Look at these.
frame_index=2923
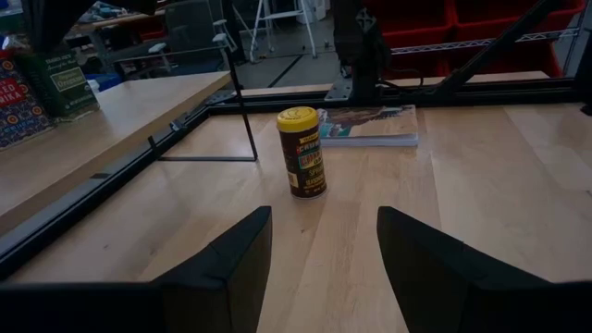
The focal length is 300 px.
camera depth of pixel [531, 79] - 550 millimetres
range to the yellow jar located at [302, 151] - 354 millimetres
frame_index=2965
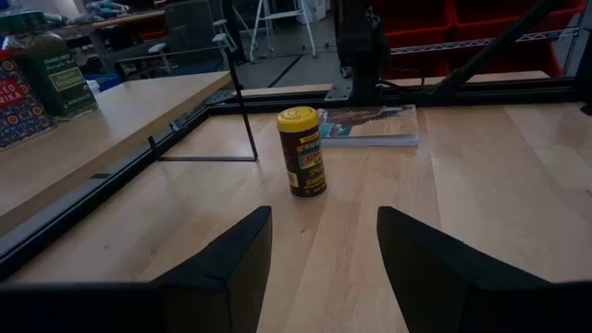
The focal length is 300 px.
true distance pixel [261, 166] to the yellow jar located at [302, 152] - 137 millimetres
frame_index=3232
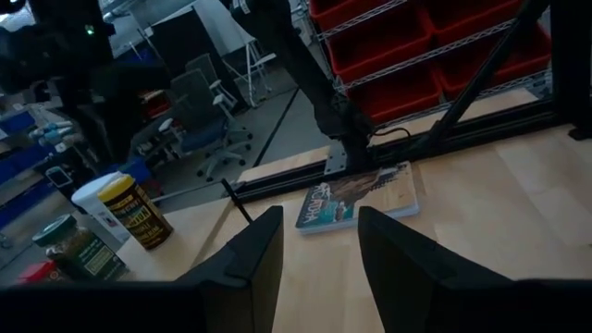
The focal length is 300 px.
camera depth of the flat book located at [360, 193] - 560 millimetres
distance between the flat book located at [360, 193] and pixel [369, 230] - 472 millimetres
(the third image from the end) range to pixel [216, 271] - 61 millimetres
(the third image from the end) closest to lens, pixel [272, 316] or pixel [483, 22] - pixel [272, 316]
